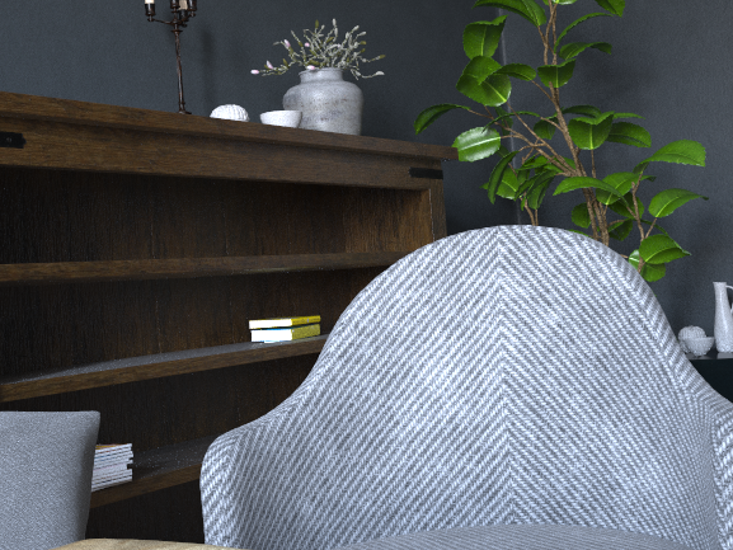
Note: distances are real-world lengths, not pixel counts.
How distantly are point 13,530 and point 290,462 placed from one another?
1.43 feet

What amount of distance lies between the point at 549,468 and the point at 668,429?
8.3 inches

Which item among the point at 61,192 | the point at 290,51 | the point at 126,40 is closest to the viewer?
the point at 61,192

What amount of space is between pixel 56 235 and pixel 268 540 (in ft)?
5.13

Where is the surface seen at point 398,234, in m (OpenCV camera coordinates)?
(0.10, -0.13, 3.68)

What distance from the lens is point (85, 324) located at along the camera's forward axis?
2.85 m

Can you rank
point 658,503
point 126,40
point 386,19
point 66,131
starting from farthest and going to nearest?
point 386,19 > point 126,40 > point 66,131 > point 658,503

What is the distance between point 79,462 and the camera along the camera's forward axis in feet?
5.63

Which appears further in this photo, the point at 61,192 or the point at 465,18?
the point at 465,18

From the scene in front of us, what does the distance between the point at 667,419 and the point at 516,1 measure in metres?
2.61

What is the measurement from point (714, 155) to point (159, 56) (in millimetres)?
2368

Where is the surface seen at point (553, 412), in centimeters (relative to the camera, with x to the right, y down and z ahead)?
(25, 18, 152)

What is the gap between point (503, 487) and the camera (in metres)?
1.54

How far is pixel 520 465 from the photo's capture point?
5.04 feet

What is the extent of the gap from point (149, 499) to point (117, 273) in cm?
78

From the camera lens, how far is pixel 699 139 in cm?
450

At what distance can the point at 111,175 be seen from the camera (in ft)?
9.69

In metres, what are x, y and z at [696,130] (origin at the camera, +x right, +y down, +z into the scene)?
(1.35, -0.59, 4.50)

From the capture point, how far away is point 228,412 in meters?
3.26

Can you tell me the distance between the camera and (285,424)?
4.84ft

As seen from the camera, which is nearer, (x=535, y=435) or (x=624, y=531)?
(x=624, y=531)

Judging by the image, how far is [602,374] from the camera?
1468 mm

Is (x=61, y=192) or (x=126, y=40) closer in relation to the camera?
(x=61, y=192)
